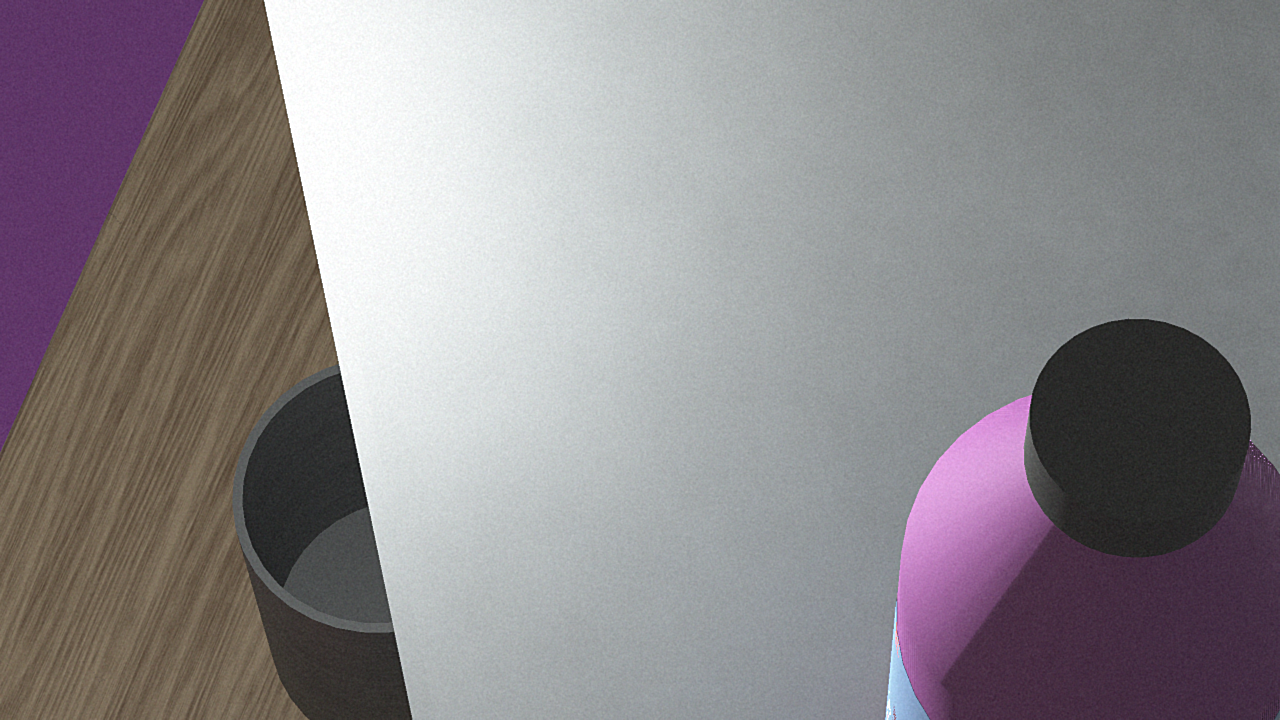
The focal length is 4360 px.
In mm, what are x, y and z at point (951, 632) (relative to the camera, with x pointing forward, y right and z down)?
(630, 45, 39)

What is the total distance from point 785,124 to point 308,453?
561mm

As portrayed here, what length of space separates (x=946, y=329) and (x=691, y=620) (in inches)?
2.91

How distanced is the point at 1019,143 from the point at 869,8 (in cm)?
4.0

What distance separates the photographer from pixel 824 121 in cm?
82.0

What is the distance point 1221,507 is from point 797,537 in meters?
0.200

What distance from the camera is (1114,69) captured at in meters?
0.823

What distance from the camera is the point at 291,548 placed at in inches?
55.20

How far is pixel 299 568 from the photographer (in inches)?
55.64

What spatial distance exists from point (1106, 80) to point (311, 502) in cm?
61.0

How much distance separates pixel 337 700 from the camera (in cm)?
135.4

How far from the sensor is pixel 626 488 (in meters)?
0.790

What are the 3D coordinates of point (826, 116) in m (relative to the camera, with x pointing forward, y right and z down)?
(0.820, 0.035, -0.046)

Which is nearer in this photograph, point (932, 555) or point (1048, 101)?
point (932, 555)

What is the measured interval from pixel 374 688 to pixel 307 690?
1.52 inches

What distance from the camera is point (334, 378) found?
1325 mm

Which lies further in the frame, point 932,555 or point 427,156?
point 427,156

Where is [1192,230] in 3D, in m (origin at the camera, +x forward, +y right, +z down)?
(0.809, 0.103, -0.024)

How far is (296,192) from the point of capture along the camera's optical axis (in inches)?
58.00

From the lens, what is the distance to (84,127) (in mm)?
2521

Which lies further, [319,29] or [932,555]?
[319,29]
